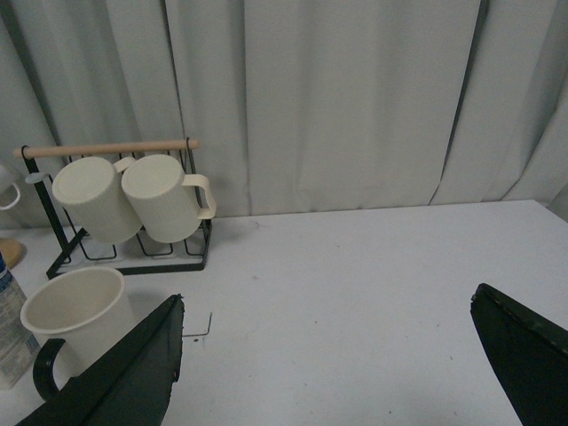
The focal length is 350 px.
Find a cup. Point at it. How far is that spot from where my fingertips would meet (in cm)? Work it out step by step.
Where the fingertips would meet: at (312, 296), depth ≈ 10.0 cm
Cup: at (161, 193), depth ≈ 41.9 cm
Forward = object depth − fingertip depth = 41.9 − 10.0 = 31.9 cm
Right of the fingertips ≈ -15.4 cm
Down from the fingertips ≈ -5.1 cm
Straight-line distance = √(forward² + right² + down²) = √(31.9² + (-15.4)² + (-5.1)²) = 35.8 cm
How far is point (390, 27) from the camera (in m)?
0.47
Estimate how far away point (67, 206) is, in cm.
41.7
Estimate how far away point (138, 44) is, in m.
0.45
